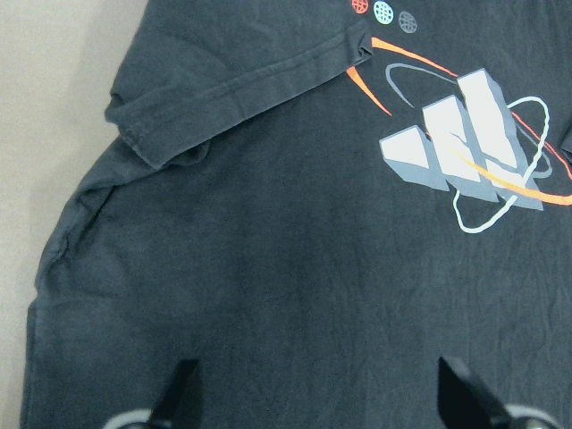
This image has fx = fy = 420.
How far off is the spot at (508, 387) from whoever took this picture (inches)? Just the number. 15.8
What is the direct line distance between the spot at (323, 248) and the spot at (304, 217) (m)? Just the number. 0.031
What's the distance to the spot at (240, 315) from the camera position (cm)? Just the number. 30.9
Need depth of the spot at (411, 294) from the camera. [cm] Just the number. 37.9
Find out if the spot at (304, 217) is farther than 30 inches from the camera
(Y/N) N
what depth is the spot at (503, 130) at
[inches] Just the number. 19.1
